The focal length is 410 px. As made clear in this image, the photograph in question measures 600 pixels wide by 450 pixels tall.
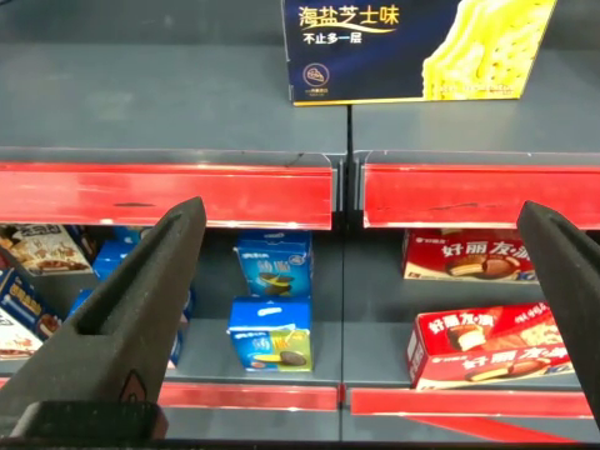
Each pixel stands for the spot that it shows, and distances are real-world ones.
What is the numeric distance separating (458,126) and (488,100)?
40mm

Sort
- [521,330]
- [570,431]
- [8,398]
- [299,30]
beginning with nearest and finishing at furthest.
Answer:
[8,398] → [299,30] → [521,330] → [570,431]

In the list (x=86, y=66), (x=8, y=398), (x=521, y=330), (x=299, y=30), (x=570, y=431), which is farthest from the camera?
(x=570, y=431)

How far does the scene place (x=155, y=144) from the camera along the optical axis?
0.872ft

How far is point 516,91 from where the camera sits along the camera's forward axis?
26.8 cm

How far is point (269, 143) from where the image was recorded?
260 mm

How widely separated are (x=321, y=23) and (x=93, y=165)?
0.166 meters

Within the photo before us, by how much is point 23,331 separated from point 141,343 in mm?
589

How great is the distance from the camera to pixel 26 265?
0.704 metres

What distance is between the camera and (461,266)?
2.055 feet

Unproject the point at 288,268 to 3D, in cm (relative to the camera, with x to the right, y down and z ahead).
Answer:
(-1.5, 6.1, 57.8)

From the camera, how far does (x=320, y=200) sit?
0.256 m

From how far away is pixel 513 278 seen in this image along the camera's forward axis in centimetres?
63.0

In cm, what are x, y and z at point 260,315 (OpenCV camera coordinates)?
(-4.6, 11.0, 49.9)

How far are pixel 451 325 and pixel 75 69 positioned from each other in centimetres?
46.7

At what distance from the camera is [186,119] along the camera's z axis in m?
0.282

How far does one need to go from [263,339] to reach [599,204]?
1.266 feet

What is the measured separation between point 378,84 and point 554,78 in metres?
0.140

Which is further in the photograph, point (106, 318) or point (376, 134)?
point (376, 134)

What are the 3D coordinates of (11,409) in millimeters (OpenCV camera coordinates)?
(-44, 28, 66)

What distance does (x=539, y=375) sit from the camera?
1.748 feet

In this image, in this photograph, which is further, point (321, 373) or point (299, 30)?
point (321, 373)

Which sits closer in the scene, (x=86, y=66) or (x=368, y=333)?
(x=86, y=66)
